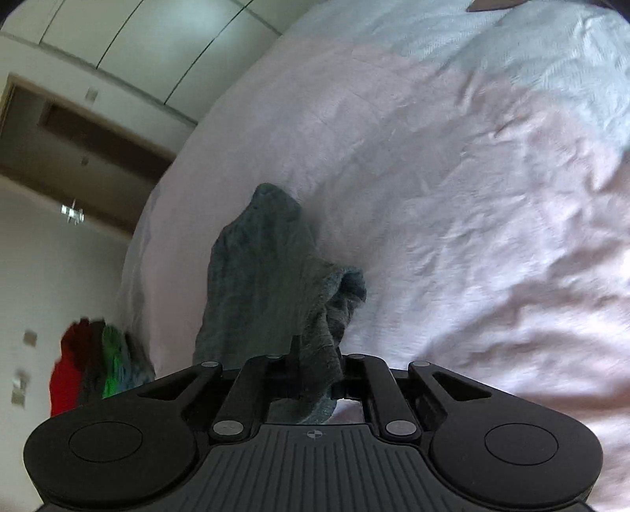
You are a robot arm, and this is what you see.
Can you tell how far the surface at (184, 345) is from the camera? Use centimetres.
Roughly 46.7cm.
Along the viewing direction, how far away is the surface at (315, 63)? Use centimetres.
Maybe 48.2cm.
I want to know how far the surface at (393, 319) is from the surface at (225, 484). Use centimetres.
Straight line: 18.5cm.
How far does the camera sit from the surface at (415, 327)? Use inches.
It's about 7.7in away.
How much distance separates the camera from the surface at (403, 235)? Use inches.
That's 9.0in.
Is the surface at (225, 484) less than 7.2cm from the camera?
Yes.
